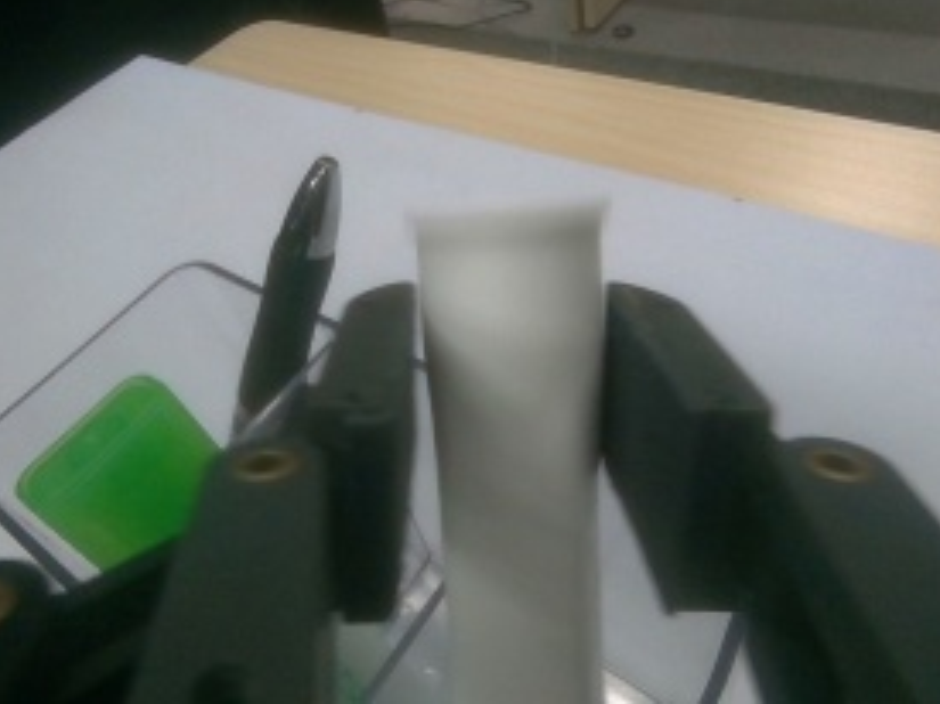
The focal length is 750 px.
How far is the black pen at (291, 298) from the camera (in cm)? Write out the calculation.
Physical size ~ 1.1 cm
Endpoints: (260, 291), (320, 306)
Size in pixels = sqrt((320 - 260)**2 + (306 - 291)**2) = 62 px
Distance = focal length * physical size / size in pixels = 750 * 1.1 / 62 = 13.3 cm
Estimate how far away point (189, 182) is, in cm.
37.6
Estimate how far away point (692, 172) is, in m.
0.341
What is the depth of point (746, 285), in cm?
26.1
